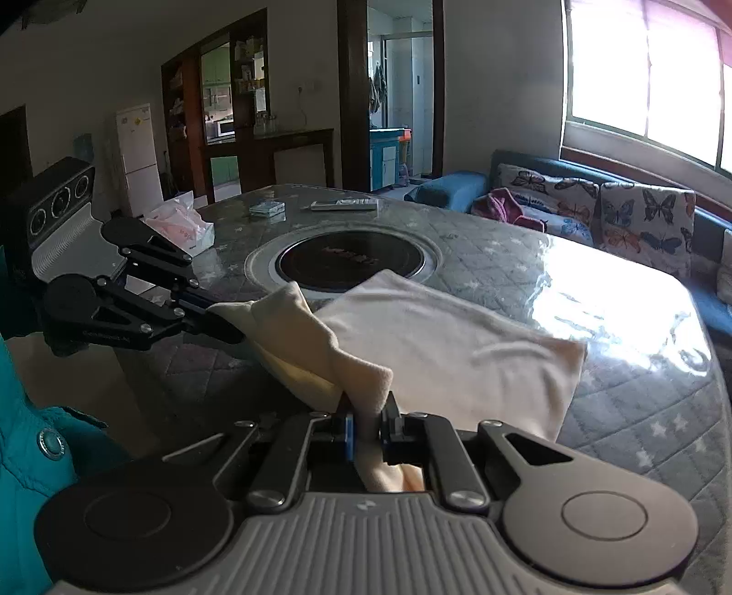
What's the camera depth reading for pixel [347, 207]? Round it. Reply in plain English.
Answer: I'd estimate 76 cm.
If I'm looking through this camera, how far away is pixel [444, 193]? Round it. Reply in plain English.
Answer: About 141 cm.
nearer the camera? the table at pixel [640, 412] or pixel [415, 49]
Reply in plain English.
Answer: The table at pixel [640, 412], I think.
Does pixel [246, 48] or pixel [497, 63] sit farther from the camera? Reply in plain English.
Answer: Pixel [246, 48], I'd say.
